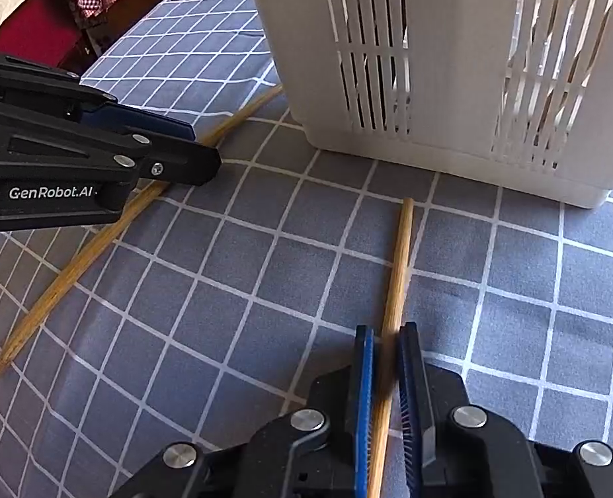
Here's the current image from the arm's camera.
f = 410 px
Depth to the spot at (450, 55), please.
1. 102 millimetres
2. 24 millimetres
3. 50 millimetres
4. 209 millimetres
1
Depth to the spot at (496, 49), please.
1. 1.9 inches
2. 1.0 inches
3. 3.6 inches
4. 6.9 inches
3
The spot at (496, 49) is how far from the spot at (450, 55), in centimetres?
1.4 centimetres
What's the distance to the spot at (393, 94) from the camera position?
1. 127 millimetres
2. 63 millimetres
1
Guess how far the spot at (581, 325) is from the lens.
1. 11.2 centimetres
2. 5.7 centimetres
1
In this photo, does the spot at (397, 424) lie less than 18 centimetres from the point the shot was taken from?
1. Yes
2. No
1
